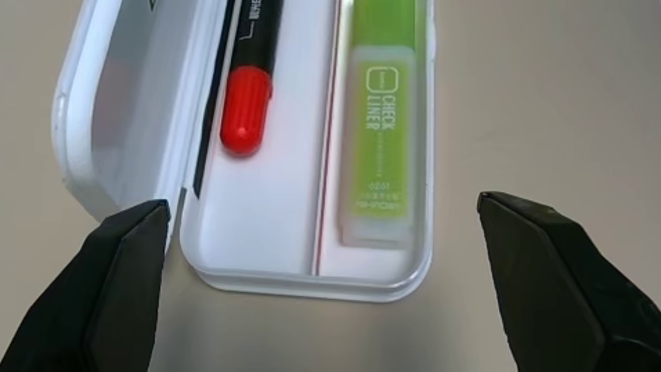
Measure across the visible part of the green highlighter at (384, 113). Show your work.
Real size ≈ 2.5 cm
Endpoints: (346, 113), (413, 114)
Size in the image = √((413 − 346)² + (114 − 113)²) = 67 px
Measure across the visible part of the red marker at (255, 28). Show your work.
Real size ≈ 1.6 cm
Endpoints: (238, 26), (276, 32)
Size in the image = √((276 − 238)² + (32 − 26)²) = 38 px
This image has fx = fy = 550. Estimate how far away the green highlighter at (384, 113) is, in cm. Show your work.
Depth = focal length × real size ÷ size in the image = 550 × 2.5 ÷ 67 = 20.5 cm
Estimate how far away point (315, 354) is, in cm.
18.0
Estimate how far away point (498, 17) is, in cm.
23.0
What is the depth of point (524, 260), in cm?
10.3
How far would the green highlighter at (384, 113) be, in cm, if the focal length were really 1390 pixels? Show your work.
Depth = focal length × real size ÷ size in the image = 1390 × 2.5 ÷ 67 = 51.9 cm
